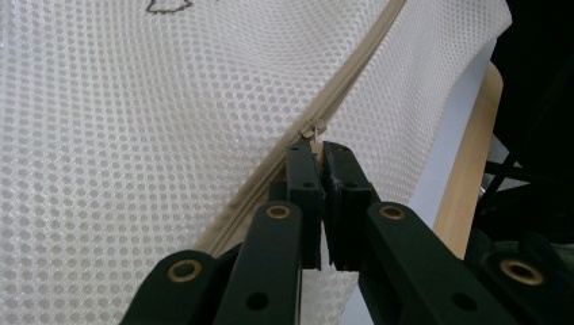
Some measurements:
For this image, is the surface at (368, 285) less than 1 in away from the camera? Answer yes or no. no
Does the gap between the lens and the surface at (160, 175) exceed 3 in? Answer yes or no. yes
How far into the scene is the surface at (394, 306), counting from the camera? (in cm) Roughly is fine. The surface at (394, 306) sits about 6 cm away.
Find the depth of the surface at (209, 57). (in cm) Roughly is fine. Its depth is about 13 cm.
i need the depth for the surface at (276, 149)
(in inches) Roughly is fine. Around 5 in.
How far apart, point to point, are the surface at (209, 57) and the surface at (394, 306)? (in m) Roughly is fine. Roughly 0.12 m in a straight line.
